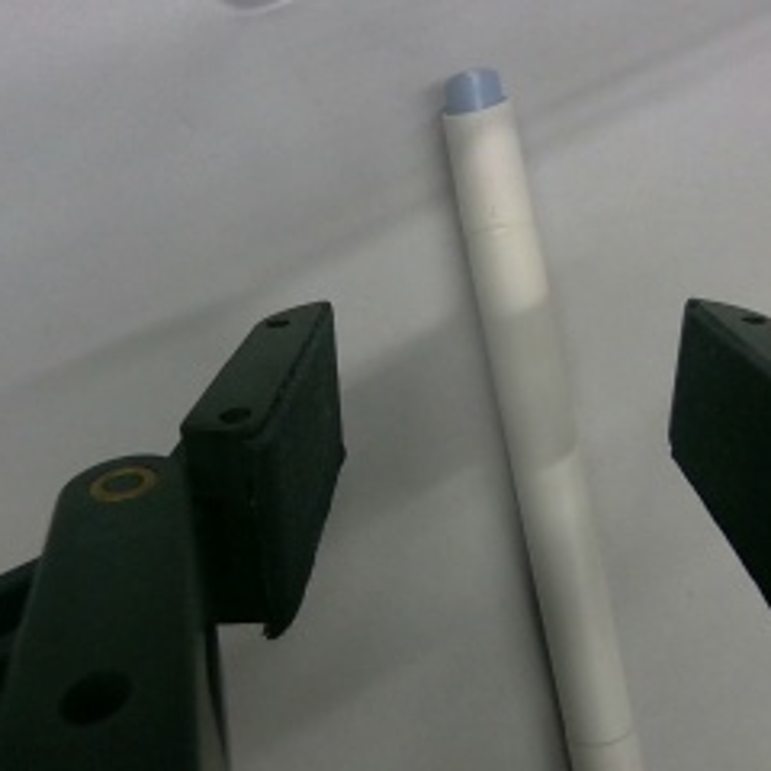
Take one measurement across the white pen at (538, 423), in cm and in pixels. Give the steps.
Real size ≈ 1.3 cm
Endpoints: (503, 431), (572, 417)
Apparent size = sqrt((572 - 503)^2 + (431 - 417)^2) = 70 px
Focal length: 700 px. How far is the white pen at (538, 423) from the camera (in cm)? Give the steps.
Depth = focal length * real size / apparent size = 700 * 1.3 / 70 = 13.0 cm
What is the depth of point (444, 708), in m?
0.129
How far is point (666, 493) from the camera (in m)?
0.139
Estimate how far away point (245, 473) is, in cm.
7.1
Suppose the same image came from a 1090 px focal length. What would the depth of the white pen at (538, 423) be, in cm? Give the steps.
Depth = focal length * real size / apparent size = 1090 * 1.3 / 70 = 20.2 cm
